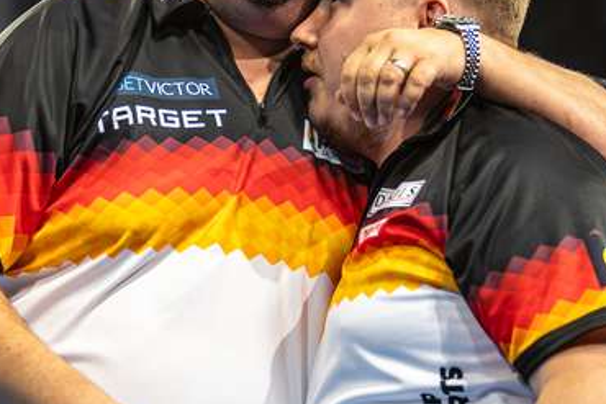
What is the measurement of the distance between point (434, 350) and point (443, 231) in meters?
0.14

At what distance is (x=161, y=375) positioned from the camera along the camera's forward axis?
210 cm

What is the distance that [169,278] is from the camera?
2.15 metres

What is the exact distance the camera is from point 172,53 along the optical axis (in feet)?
7.67

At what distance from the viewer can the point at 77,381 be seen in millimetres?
1953

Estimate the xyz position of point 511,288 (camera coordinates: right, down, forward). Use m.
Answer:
(0.23, 0.09, 1.83)

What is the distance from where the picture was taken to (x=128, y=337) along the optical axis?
2.12 metres

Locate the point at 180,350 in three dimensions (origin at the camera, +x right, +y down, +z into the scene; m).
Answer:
(-0.16, 0.19, 2.11)

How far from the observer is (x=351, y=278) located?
2.01m

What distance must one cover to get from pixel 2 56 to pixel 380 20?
0.51 metres

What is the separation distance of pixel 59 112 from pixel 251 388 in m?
0.45

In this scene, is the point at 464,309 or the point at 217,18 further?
the point at 217,18

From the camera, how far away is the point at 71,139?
2.22 m

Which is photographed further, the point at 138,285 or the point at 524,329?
the point at 138,285

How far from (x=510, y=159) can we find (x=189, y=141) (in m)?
0.50

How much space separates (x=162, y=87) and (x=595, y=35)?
653 cm

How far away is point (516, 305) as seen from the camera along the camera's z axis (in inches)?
71.7

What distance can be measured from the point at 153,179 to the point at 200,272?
15cm

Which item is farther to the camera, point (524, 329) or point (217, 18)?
point (217, 18)

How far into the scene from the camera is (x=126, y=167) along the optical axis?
220cm

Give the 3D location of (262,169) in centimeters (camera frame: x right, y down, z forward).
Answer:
(-5, -4, 223)
